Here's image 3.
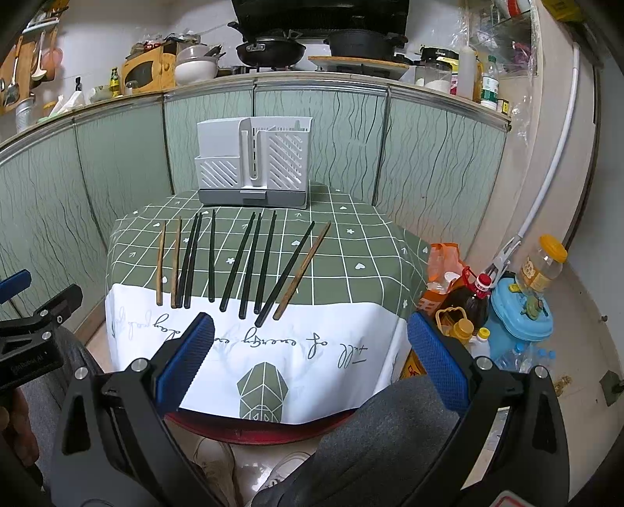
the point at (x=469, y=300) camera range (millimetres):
542
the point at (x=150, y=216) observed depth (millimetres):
441
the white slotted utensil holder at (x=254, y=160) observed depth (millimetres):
444
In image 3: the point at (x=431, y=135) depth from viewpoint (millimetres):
626
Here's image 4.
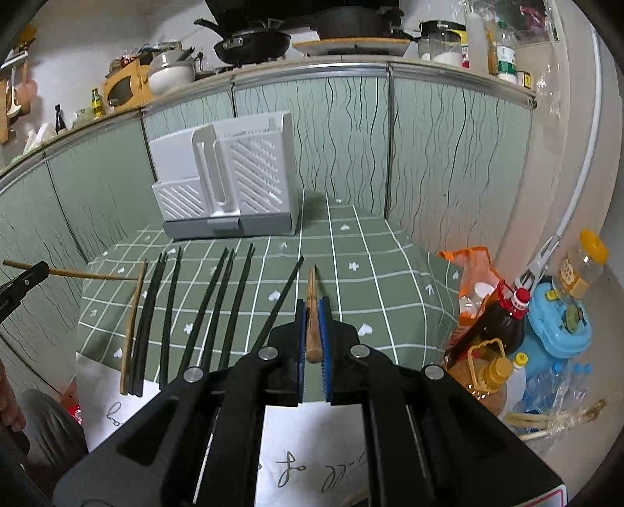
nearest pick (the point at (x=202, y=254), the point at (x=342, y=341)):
point at (x=342, y=341)
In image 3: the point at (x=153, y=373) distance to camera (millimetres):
61
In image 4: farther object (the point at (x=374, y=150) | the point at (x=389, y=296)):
point at (x=374, y=150)
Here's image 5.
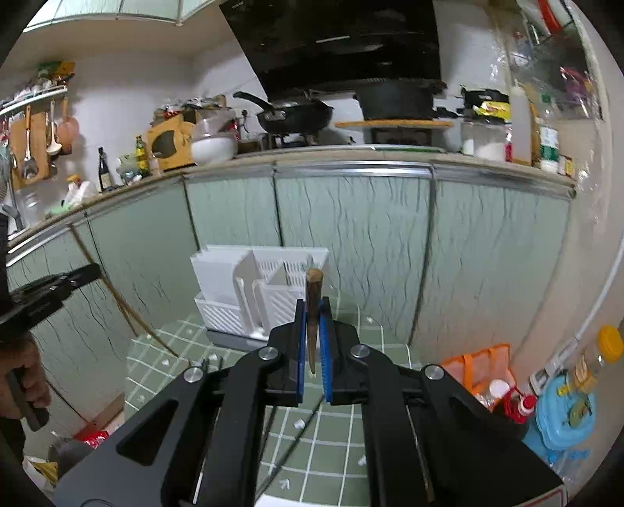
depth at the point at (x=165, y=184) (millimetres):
795
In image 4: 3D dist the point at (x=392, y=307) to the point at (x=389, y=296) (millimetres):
17
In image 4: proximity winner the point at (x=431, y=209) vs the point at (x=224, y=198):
point at (x=224, y=198)
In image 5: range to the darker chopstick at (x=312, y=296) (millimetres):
107
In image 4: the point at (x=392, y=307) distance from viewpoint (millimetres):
250
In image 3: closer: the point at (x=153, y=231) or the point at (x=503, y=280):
point at (x=153, y=231)
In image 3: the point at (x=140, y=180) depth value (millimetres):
777
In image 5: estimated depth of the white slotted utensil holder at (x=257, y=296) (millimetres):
355
